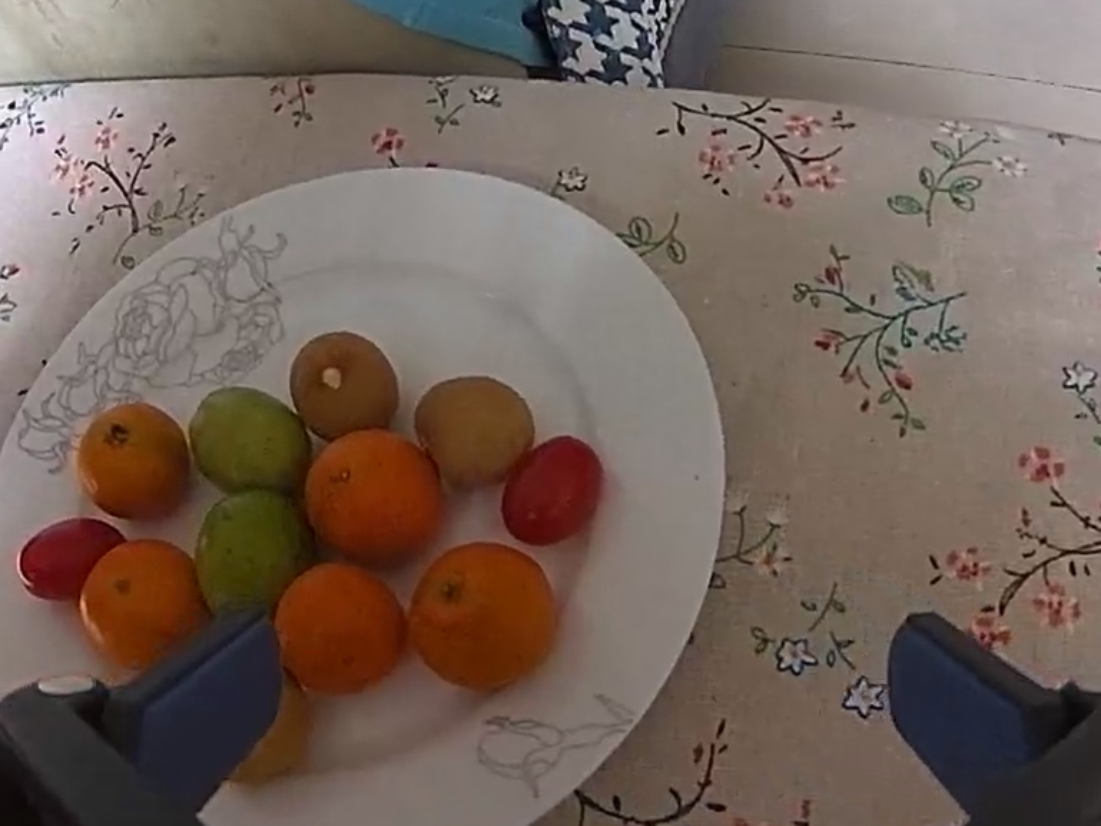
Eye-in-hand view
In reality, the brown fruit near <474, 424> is 2.5 cm wide.
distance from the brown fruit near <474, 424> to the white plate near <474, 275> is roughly 6.1 cm
